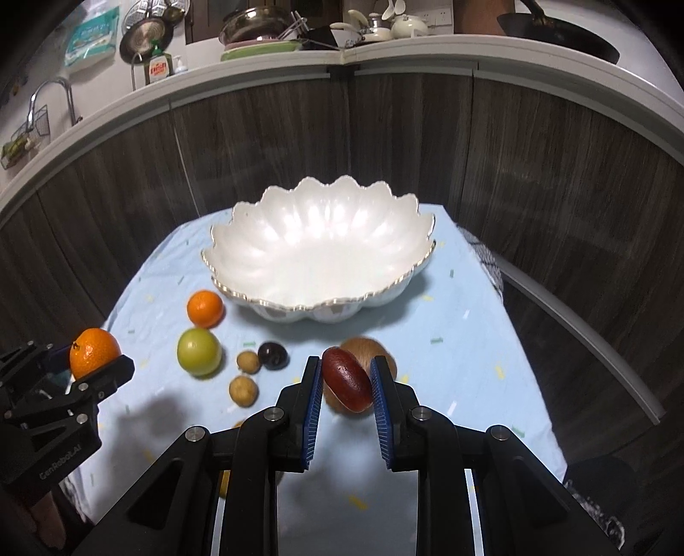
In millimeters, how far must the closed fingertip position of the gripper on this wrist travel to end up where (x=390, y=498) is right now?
116

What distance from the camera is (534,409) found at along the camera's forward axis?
6.83 inches

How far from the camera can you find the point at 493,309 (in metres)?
0.265

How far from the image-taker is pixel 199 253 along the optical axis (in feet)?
1.276

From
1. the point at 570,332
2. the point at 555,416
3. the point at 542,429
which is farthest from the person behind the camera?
the point at 555,416

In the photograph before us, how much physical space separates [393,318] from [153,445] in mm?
280

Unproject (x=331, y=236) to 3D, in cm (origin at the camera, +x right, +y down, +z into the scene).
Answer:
(-2.0, -8.7, 38.9)

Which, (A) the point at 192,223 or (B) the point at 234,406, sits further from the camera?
(A) the point at 192,223

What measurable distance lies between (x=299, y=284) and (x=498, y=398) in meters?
0.250

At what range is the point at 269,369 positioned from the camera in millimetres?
237

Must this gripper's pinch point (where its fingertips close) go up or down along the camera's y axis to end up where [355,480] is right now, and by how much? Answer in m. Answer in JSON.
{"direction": "down", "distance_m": 0.101}

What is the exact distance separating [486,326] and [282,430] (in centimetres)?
24.7

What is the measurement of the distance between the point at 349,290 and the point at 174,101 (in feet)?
1.794

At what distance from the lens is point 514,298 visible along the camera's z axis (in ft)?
1.372

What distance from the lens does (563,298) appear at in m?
0.322

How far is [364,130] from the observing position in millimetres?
574

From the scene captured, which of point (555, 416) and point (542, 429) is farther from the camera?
point (555, 416)

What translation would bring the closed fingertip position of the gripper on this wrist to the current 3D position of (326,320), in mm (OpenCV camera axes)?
(-18, -13, 110)

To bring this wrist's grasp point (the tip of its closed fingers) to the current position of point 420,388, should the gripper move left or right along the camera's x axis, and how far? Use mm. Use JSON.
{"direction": "right", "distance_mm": 64}

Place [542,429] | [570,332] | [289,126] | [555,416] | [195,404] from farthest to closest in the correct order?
[289,126] > [555,416] > [570,332] > [195,404] > [542,429]

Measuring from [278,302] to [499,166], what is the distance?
0.391 m

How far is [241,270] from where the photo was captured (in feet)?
1.045

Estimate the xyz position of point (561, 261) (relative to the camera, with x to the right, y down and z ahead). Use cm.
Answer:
(33.5, -5.1, 30.6)

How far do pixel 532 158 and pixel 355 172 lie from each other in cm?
51.2

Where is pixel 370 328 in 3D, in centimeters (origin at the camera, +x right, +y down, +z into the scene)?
(2.5, 3.5, 26.7)

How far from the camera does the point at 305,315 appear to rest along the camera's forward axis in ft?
0.750

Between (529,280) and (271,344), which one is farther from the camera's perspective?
(529,280)
